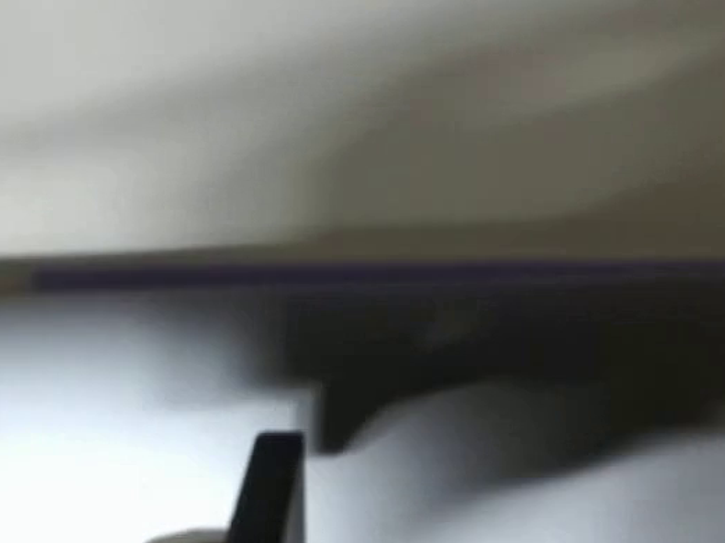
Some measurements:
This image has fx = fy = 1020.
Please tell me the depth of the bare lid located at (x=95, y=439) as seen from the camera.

The depth is 18.5 centimetres.

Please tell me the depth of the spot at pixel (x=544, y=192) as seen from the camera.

The depth is 18.5 centimetres.

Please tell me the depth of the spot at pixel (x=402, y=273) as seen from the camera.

The depth is 18.4 centimetres.

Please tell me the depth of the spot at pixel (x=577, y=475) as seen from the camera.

The depth is 18.5 centimetres.

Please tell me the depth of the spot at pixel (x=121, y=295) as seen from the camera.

The depth is 18.2 centimetres.

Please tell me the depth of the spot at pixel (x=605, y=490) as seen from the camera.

The depth is 18.6 centimetres.

